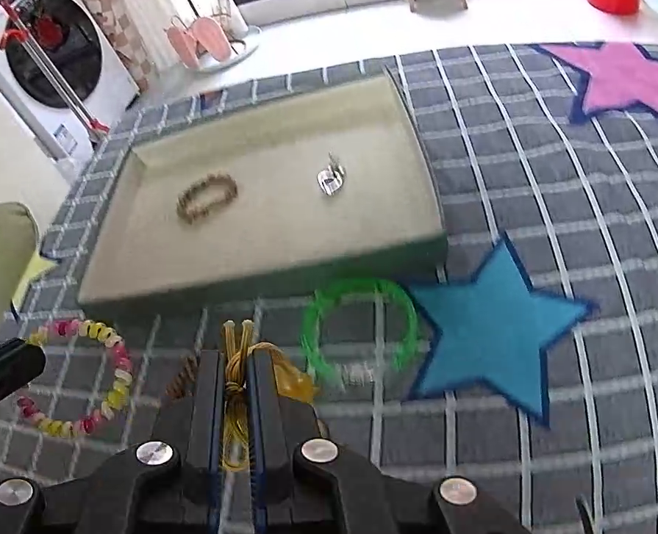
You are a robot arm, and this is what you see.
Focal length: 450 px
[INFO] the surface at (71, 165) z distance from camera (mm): 1251
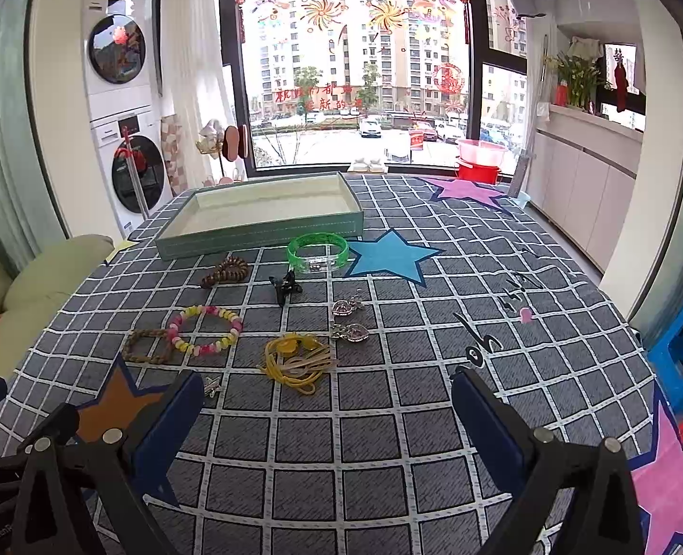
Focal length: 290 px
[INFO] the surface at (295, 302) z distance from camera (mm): 289
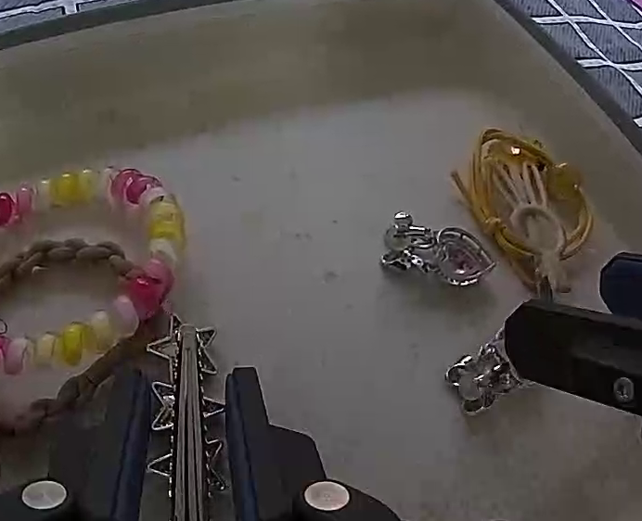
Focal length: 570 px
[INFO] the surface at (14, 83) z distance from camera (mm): 156
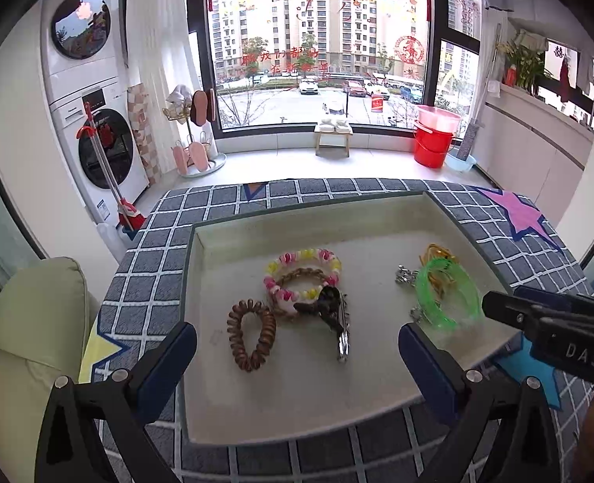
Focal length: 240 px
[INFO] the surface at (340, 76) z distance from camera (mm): 1544
